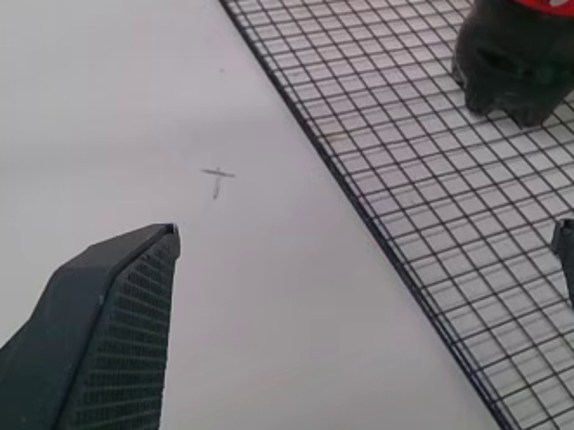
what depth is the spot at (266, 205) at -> 28.5 cm
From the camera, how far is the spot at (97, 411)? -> 6.8 cm
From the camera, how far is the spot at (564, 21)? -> 28.6 cm
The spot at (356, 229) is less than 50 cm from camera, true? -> yes
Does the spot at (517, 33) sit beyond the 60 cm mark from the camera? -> no
